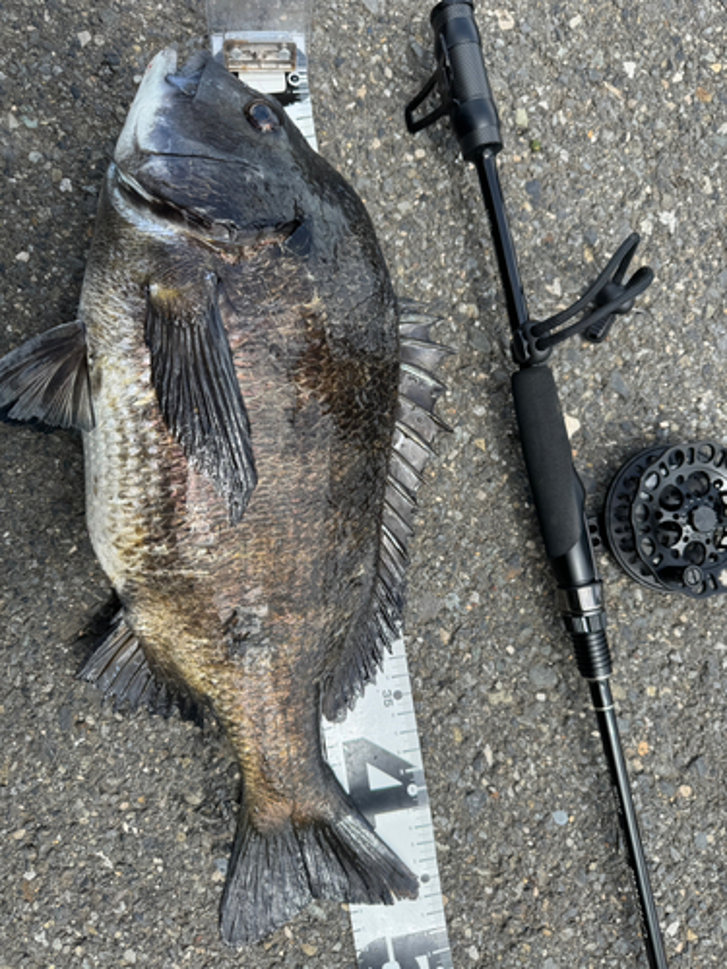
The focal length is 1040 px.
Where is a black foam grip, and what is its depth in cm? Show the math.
Pixel: (549, 460)
Edges: (530, 367), (567, 551)
Span in pixels = sqrt((567 - 530)^2 + (551 - 367)^2) = 188 px
True span: about 10.2 cm
Depth = focal length * true span / span in pixels = 1040 * 10.2 / 188 = 56.4 cm
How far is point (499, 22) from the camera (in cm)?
61.7
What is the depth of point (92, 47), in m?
0.554
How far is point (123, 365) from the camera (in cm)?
46.1
